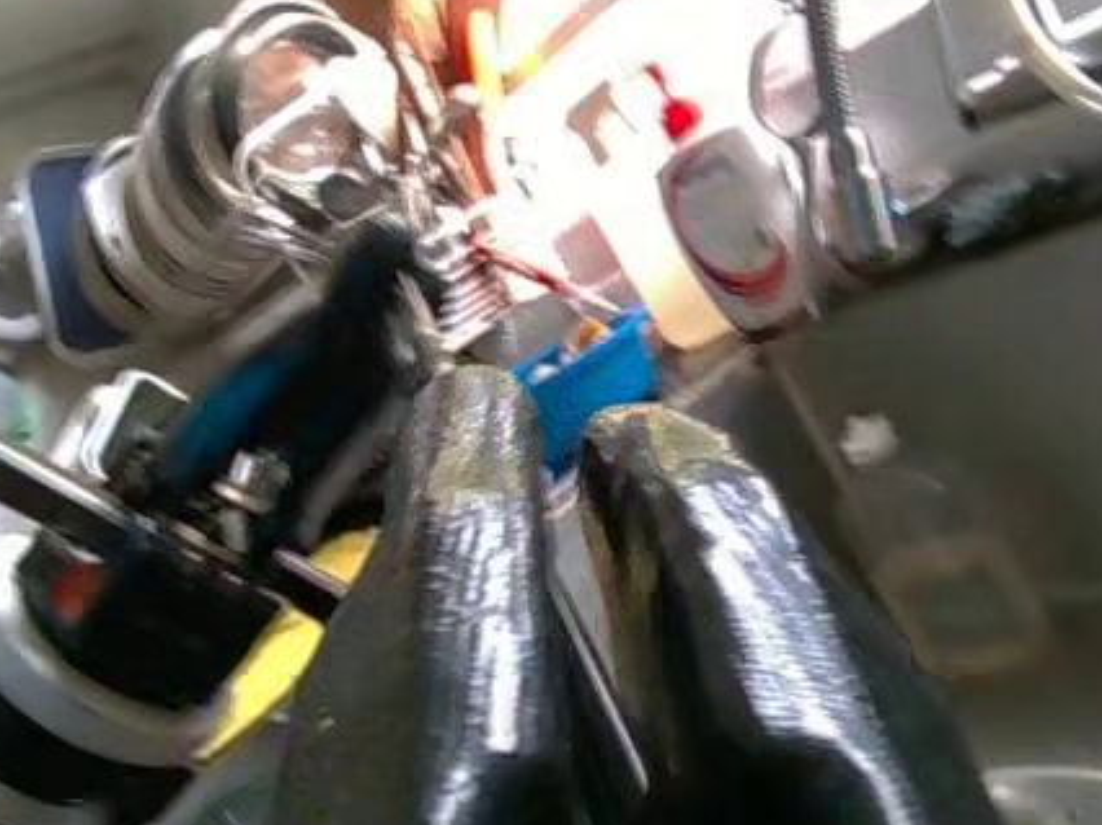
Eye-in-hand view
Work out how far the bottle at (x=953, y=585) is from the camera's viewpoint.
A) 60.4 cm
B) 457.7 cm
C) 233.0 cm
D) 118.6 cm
A)
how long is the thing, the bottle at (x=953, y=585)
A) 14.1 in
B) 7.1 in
B)
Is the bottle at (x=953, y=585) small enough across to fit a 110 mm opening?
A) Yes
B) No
A)
